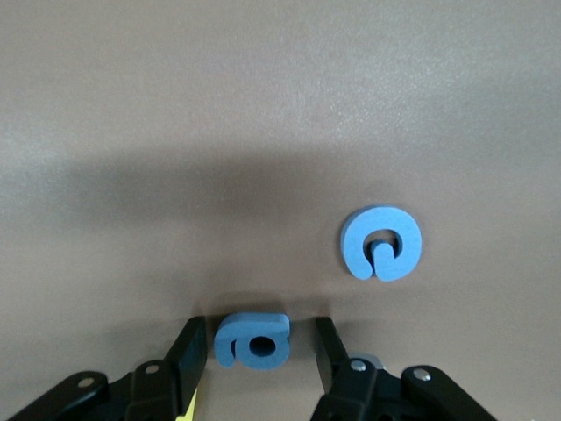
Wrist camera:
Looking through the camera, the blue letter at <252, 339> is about 15.2 cm away.
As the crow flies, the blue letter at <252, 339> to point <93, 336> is 7.3 cm.
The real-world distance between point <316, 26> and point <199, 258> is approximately 10.3 cm.
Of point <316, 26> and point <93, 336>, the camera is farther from point <93, 336>.
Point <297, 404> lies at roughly 15.9 cm from the camera.
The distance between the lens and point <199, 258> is 14.6 cm.
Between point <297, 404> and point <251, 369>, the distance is 2.8 cm.
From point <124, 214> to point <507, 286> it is 16.7 cm.
